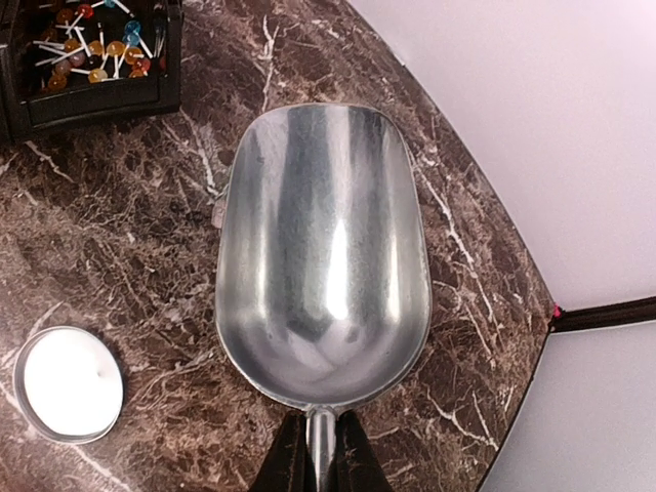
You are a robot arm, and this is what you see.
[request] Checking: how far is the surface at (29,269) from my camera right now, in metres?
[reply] Roughly 0.202 metres.
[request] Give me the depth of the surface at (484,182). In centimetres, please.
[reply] Roughly 50.1 centimetres.
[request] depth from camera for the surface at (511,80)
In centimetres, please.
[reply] Roughly 40.6 centimetres.
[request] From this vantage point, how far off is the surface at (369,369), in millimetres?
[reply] Roughly 91 millimetres.
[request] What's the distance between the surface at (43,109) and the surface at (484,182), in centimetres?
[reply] Roughly 55.0 centimetres.
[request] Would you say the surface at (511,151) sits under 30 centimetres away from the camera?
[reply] Nope.
